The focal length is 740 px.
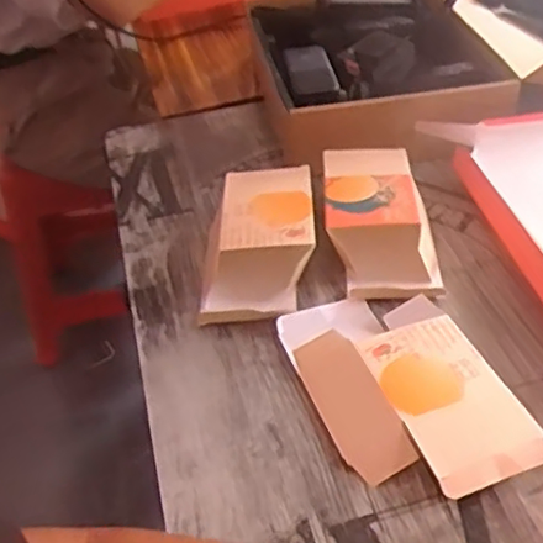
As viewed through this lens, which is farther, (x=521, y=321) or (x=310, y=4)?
(x=310, y=4)

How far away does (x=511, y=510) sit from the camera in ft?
1.61

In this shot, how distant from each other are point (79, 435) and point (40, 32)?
33.37 inches

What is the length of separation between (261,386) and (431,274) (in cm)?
18.4

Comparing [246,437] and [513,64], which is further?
[513,64]

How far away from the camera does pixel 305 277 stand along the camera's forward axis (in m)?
0.67

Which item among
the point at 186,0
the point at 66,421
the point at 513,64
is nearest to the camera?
the point at 513,64

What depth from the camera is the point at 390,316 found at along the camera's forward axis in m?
0.62

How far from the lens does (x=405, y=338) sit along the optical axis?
58.3cm

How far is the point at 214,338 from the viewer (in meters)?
0.64

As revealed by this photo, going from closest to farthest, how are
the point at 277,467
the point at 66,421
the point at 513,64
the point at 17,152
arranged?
1. the point at 277,467
2. the point at 513,64
3. the point at 17,152
4. the point at 66,421

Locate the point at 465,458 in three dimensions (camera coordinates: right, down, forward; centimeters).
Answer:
(13.1, 12.6, 50.0)

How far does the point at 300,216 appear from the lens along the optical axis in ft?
2.21

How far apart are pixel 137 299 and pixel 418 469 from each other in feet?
1.00

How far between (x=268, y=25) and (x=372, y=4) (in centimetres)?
14.3

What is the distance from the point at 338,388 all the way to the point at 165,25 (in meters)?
0.84

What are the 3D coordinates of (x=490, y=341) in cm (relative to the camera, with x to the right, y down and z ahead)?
(18.2, 5.8, 60.9)

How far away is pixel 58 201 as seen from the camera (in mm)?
1444

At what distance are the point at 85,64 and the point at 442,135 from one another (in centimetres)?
71.8

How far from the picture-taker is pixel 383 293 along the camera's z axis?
25.11 inches

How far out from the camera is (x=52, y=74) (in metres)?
1.28

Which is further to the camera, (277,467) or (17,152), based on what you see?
(17,152)

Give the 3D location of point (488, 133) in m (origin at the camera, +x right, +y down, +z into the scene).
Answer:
(0.230, -0.146, 0.766)
